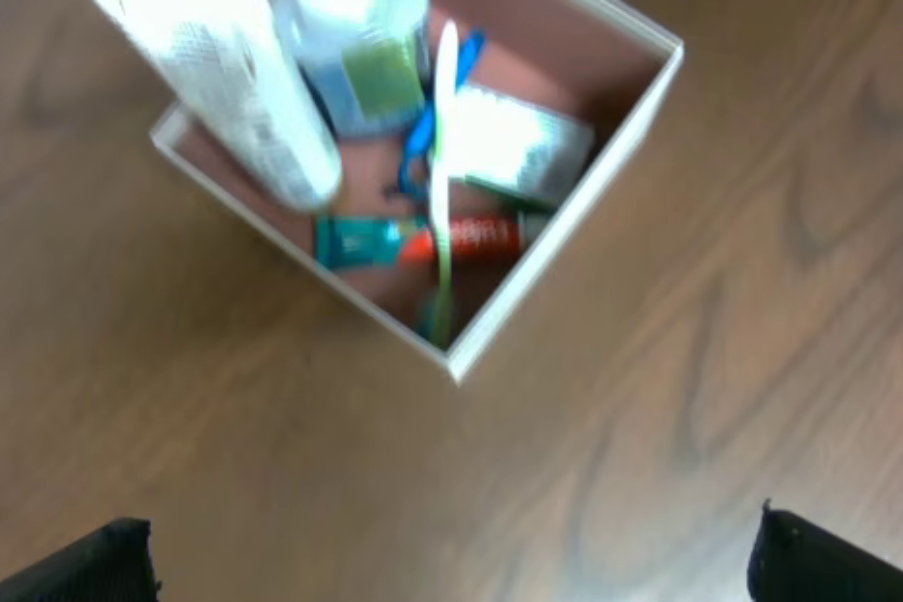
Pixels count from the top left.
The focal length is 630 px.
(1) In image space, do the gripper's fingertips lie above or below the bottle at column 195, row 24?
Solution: below
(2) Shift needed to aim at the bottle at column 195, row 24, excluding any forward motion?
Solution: left 87 mm, up 71 mm
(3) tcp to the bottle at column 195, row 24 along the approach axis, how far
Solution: 179 mm
